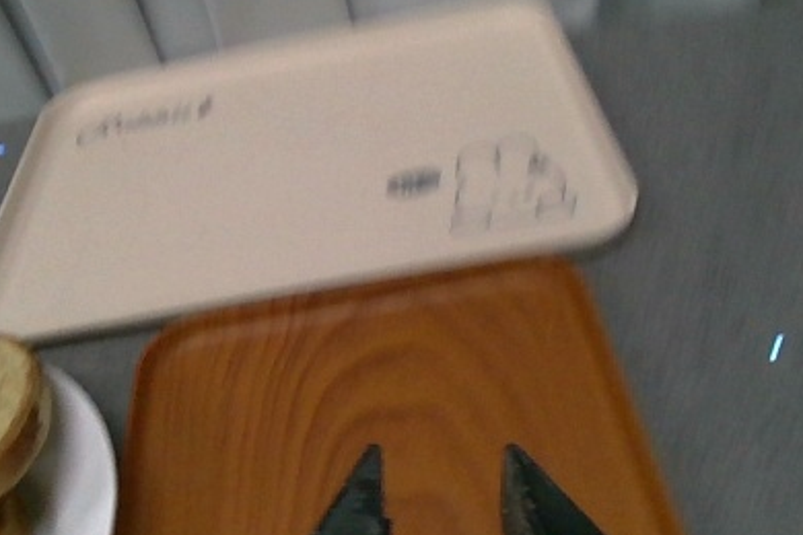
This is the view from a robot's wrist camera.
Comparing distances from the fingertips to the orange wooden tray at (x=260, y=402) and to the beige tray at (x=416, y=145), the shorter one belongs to the orange wooden tray.
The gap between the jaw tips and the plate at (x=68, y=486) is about 28 cm.
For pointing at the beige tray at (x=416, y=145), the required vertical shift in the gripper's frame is down.
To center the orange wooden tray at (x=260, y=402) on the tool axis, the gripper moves 5 cm to the left and 17 cm down.
